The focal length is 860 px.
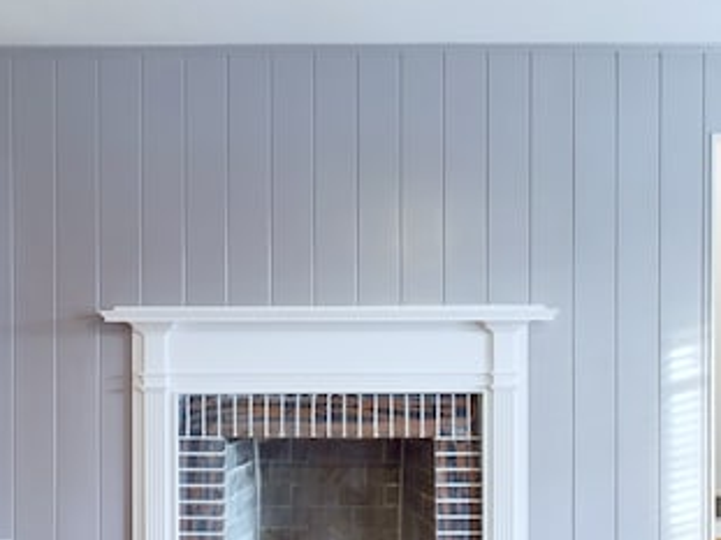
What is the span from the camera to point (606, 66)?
360 cm

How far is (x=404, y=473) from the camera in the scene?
3821mm

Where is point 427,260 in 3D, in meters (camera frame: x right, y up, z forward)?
(0.27, 0.03, 3.52)

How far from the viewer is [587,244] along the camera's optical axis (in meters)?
3.55

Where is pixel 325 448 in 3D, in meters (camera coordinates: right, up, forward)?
(-0.16, -0.81, 3.83)

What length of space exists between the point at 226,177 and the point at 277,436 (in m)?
1.07

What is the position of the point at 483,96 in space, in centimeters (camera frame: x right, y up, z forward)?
(49, 70, 356)

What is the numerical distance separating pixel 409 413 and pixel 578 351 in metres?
0.74

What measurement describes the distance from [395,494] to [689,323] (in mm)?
1449

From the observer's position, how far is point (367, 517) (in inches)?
151

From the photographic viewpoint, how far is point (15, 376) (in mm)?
3414

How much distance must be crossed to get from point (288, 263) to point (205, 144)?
589 mm

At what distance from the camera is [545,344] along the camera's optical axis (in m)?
3.52

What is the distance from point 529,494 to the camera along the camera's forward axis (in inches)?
137

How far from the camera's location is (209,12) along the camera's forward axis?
318cm

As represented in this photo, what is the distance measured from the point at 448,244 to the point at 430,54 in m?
0.77

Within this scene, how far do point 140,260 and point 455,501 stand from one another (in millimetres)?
1604

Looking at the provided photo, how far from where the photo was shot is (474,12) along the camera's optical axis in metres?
3.22
